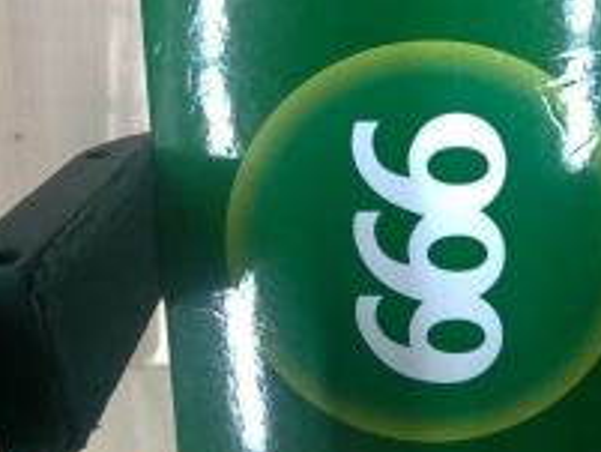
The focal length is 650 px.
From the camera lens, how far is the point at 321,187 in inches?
3.46

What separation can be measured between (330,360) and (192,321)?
0.069 ft

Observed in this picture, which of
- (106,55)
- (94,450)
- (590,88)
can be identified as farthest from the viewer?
(94,450)

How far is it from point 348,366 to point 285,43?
4.5 centimetres

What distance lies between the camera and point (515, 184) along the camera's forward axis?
0.08 m

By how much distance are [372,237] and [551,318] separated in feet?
0.09

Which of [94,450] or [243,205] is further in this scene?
[94,450]

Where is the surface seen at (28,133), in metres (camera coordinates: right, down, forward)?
(-0.073, -0.026, 0.186)

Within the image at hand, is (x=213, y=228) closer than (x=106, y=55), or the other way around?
(x=213, y=228)

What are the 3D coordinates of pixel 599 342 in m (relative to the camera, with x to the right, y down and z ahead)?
(0.041, 0.016, 0.085)

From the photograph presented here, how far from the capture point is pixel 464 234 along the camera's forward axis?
85 millimetres

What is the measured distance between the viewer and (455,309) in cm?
8.7

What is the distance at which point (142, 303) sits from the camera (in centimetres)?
9.4

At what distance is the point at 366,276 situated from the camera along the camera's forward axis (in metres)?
0.09

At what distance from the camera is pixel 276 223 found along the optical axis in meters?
0.09

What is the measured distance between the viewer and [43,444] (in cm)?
8.0

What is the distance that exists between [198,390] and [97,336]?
0.072 feet

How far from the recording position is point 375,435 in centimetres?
9.4

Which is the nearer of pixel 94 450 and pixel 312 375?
pixel 312 375

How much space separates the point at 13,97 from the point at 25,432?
0.423 ft

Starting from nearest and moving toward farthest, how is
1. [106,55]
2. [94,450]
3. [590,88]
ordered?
[590,88] → [106,55] → [94,450]

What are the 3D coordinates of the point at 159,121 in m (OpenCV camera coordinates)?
(-0.019, -0.015, 0.092)

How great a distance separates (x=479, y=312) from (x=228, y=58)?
0.05 metres
